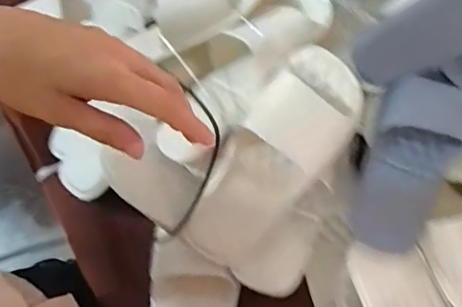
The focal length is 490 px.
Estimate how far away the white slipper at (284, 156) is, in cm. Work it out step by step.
Edges: (350, 69), (192, 247)
Physical span across the line of sight ~ 26.3 cm
Apparent span = sqrt((350 - 192)**2 + (247 - 69)**2) = 238 px
Depth = focal length * physical span / apparent span = 490 * 26.3 / 238 = 54.1 cm
